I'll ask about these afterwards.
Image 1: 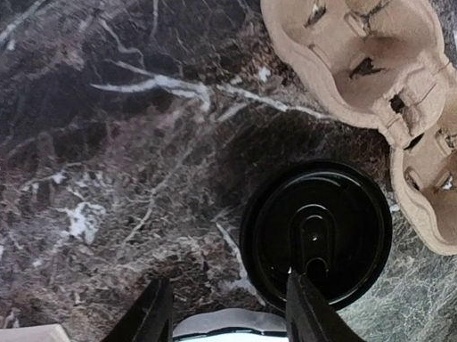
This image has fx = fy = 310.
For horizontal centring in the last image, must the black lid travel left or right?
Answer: left
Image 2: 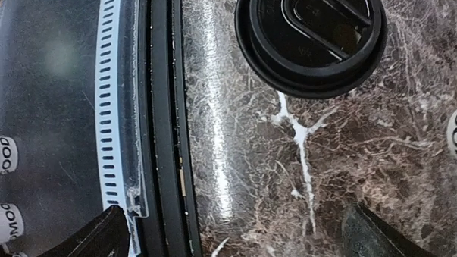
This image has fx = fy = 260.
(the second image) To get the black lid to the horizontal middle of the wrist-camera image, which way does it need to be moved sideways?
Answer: left
